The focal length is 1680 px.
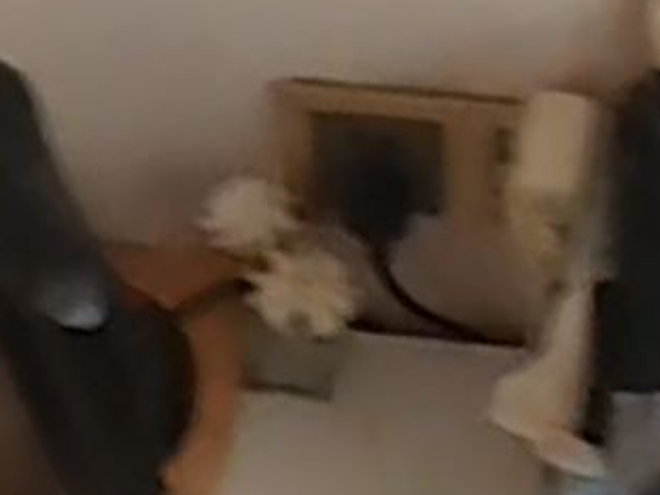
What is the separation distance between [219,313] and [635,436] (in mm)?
307

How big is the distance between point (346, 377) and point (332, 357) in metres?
0.011

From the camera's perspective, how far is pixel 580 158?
2.172 ft

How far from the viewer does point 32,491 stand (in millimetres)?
735

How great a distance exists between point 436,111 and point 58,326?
0.632 ft

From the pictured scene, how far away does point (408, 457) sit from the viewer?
2.589ft

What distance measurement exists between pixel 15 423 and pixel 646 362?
288 mm

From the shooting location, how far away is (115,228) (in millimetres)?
839

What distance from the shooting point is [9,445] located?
72.5 centimetres

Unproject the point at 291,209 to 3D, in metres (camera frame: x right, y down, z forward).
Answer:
(-0.016, -0.017, 0.752)

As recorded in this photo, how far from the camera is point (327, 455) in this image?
2.568 feet

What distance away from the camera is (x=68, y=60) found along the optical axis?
1.080 metres

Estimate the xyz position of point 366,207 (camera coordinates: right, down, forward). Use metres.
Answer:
(0.017, -0.018, 0.760)

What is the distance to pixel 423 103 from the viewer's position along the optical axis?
71.9 centimetres

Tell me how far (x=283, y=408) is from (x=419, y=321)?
7.4 cm

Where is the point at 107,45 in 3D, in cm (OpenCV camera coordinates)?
(-13.6, -12.5, 106.9)

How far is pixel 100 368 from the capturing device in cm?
63.9
